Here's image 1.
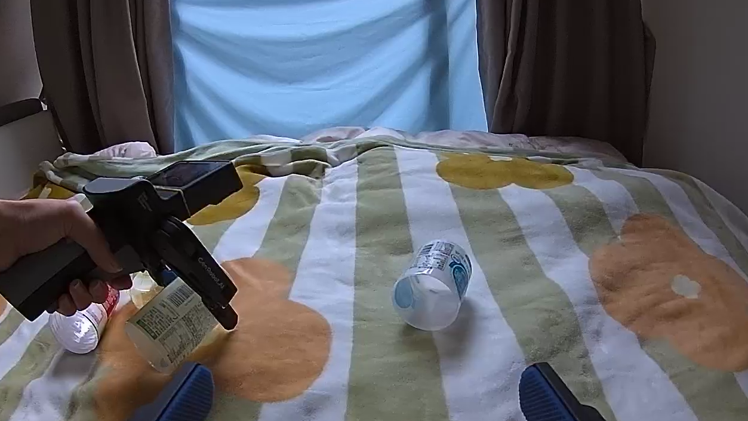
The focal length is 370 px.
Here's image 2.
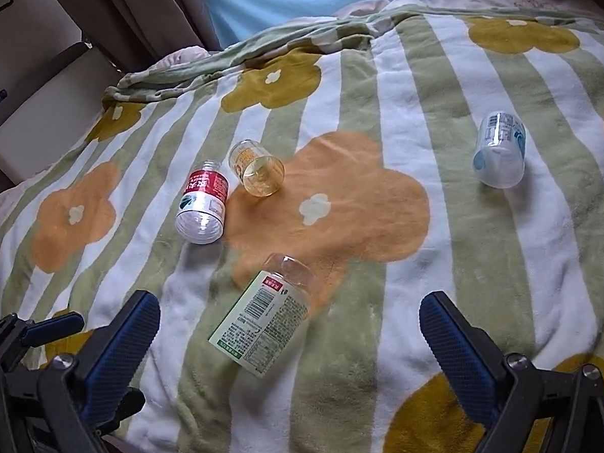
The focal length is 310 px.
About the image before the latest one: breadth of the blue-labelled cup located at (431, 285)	2 in
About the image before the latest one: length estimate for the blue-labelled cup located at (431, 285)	3 in
